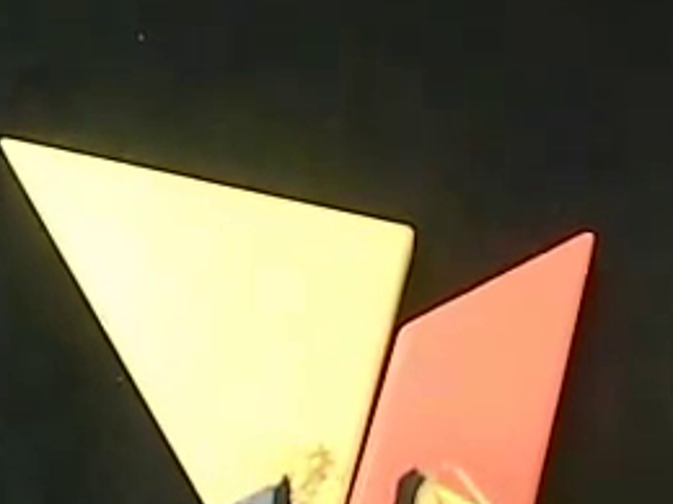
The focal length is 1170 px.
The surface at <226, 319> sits 0.182 m from the camera.
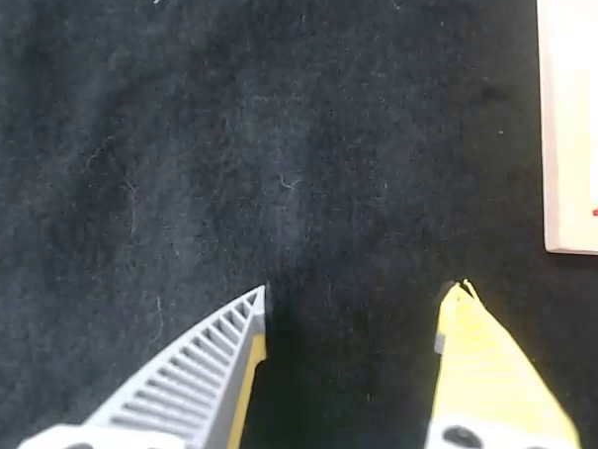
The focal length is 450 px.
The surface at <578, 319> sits 0.133 m from the camera.
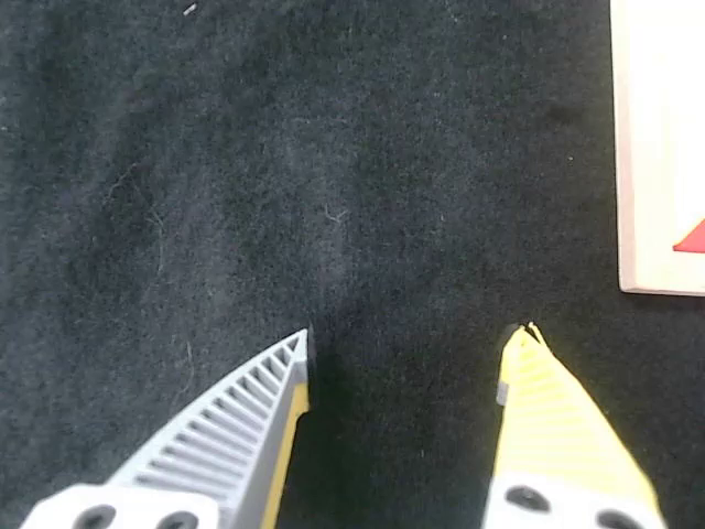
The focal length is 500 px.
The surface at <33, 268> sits 0.141 m from the camera.
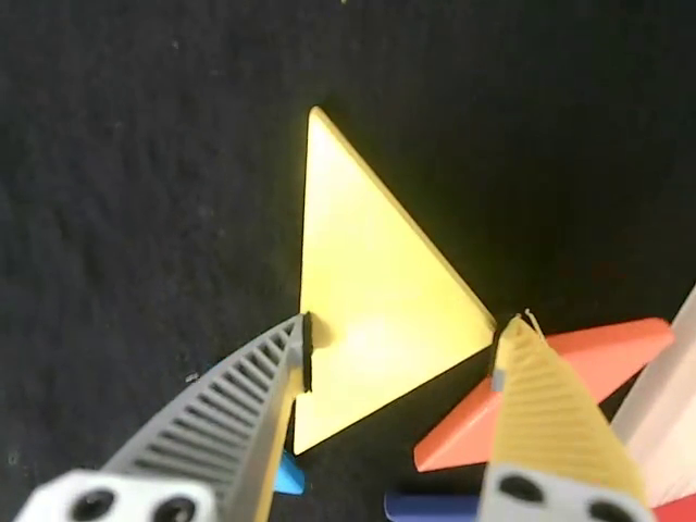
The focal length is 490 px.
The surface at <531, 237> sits 0.115 m from the camera.
